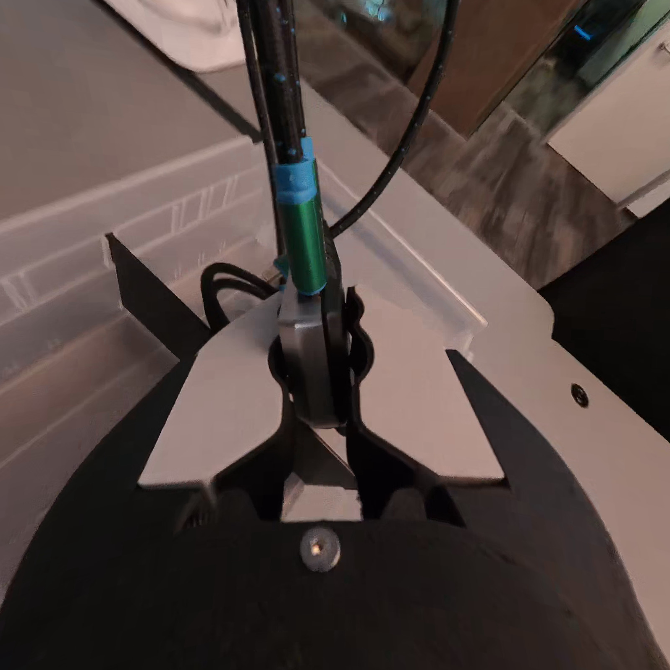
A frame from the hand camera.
Question: Depth reading at the flat grey HDMI switch near (306, 356)? (Unit: millimetres) Format: JSON
Answer: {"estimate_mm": 94}

Question: Find the difference in distance from the camera, pixel (575, 153) versus pixel (483, 140). (Unit: millimetres) Format: JSON
Answer: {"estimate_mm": 575}

Question: Is pixel (18, 400) or is pixel (655, 160) the farther one from the camera? Format: JSON
Answer: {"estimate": "pixel (655, 160)"}

Question: How far away does pixel (195, 432) sit from the point where this was shot? (Unit: millimetres) Format: JSON
Answer: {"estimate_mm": 73}

Question: Which is closer to the camera if you compare pixel (427, 533) and pixel (464, 254)? Format: JSON
Answer: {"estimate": "pixel (427, 533)"}

Question: dist the flat grey HDMI switch near (306, 356) to pixel (575, 153)? (Unit: millimetres) Format: JSON
Answer: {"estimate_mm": 4152}

